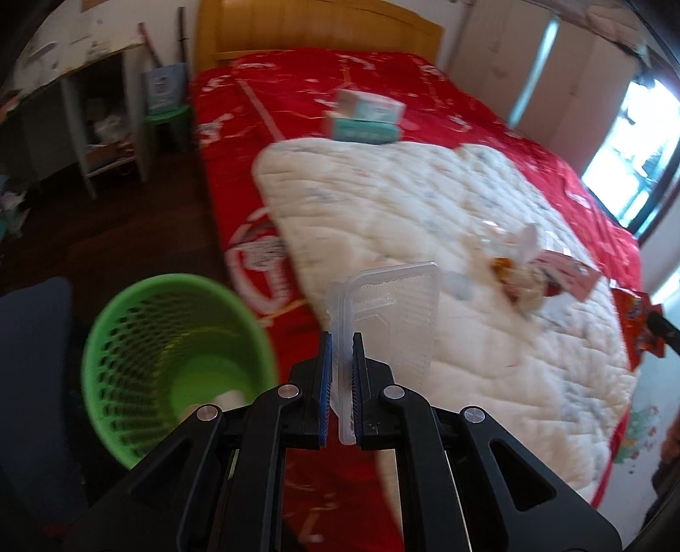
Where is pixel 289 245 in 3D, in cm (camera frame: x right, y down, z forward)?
(-6.0, -3.3, 29.4)

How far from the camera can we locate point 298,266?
281mm

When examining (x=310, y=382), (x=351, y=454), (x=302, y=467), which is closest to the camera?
(x=310, y=382)

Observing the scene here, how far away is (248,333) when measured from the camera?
0.945ft

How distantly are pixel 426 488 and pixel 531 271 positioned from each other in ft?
1.084

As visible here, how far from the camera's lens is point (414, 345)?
169 millimetres

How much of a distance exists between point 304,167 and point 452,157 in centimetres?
37.9

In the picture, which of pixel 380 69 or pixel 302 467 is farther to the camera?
pixel 380 69

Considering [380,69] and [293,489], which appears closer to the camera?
[293,489]

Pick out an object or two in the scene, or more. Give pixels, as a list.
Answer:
- clear plastic tray [391,314]
- blue chair [30,361]
- green mesh bin [170,361]

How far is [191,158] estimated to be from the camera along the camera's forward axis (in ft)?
3.974

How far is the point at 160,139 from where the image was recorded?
1128mm

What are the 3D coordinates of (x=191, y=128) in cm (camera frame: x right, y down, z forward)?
(-87.9, -85.1, 117.1)

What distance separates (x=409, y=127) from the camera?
63.3 centimetres

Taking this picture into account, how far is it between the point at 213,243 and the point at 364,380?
97.9cm

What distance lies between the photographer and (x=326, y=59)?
1.008 meters

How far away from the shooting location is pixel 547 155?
978 millimetres

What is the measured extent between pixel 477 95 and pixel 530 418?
7.807ft
